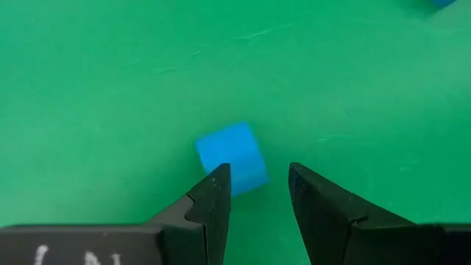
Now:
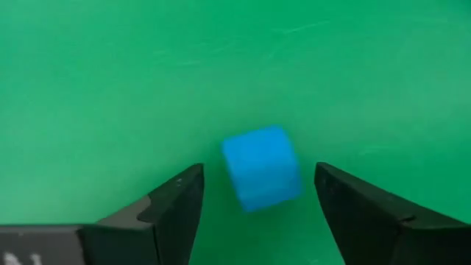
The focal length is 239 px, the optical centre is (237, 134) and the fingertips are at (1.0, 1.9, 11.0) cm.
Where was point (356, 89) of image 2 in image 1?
[311, 86]
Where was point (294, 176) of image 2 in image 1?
[260, 166]
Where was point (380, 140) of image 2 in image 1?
[333, 129]
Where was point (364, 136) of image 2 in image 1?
[319, 126]
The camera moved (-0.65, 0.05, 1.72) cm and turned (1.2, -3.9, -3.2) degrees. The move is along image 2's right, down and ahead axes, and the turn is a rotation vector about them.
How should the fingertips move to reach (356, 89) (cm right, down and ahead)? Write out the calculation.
In image 1: (311, 86)
Lens distortion: small
Corrected for the turn = (311, 86) rotated by (-1.2, 3.9, 3.2) degrees = (331, 95)
Parallax in x = 331 - 356 = -25 px
Pixels from centre = 331 - 237 = 94 px
Depth = (focal length · move right - pixels from centre · move ahead) / parallax = (239 · (-0.65) - 94 · 1.72) / (-25) = (-155.35 - 161.68) / (-25) = -317.03 / (-25) = 12.7 cm
Right of the camera = (x - centre x) · depth / focal length = (356 - 237) · 12.7 / 239 = 6.3 cm
Down from the camera = (y - centre y) · depth / focal length = (89 - 134) · 12.7 / 239 = -2.4 cm
Offset = (right, down, depth) - fingertips = (6.3, -2.4, 12.7) - (1.0, 1.9, 11.0) = (5.3, -4.3, 1.7) cm
Between the fingers? no
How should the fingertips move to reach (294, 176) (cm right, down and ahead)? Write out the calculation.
In image 1: (260, 166)
Lens distortion: small
Corrected for the turn = (260, 166) rotated by (-1.2, 3.9, 3.2) degrees = (275, 173)
Parallax in x = 275 - 294 = -19 px
Pixels from centre = 275 - 237 = 38 px
Depth = (focal length · move right - pixels from centre · move ahead) / parallax = (239 · (-0.65) - 38 · 1.72) / (-19) = (-155.35 - 65.36) / (-19) = -220.71 / (-19) = 11.6 cm
Right of the camera = (x - centre x) · depth / focal length = (294 - 237) · 11.6 / 239 = 2.8 cm
Down from the camera = (y - centre y) · depth / focal length = (176 - 134) · 11.6 / 239 = 2.0 cm
Offset = (right, down, depth) - fingertips = (2.8, 2.0, 11.6) - (1.0, 1.9, 11.0) = (1.8, 0.1, 0.6) cm
Between the fingers? maybe
